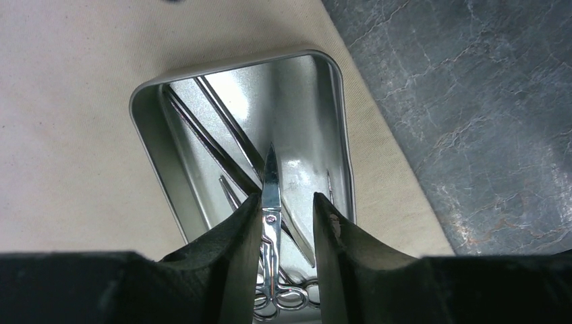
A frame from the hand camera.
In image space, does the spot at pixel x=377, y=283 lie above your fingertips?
no
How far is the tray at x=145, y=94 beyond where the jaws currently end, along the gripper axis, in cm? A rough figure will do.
roughly 3 cm
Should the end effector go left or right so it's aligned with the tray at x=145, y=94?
left
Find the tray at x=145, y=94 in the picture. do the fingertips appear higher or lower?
lower
